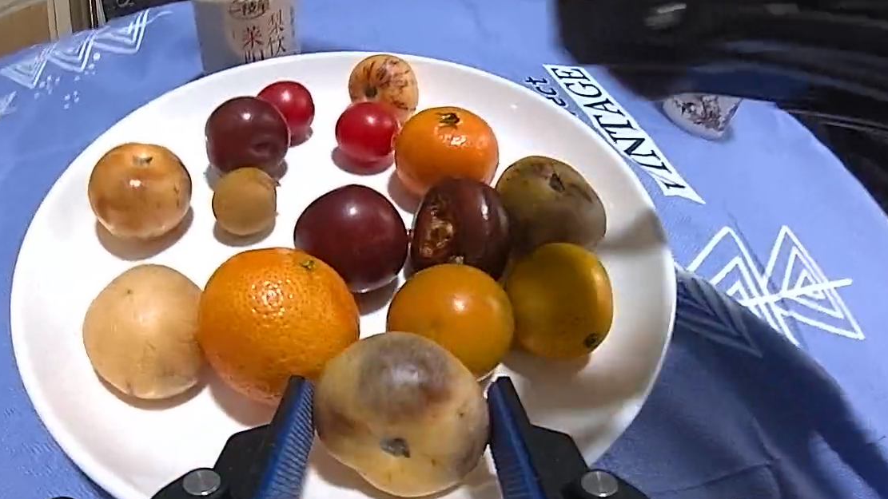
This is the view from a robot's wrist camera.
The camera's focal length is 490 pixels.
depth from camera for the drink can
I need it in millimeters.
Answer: 238
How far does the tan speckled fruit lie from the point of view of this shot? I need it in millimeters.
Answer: 102
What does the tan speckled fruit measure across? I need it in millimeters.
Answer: 43
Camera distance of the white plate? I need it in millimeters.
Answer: 175
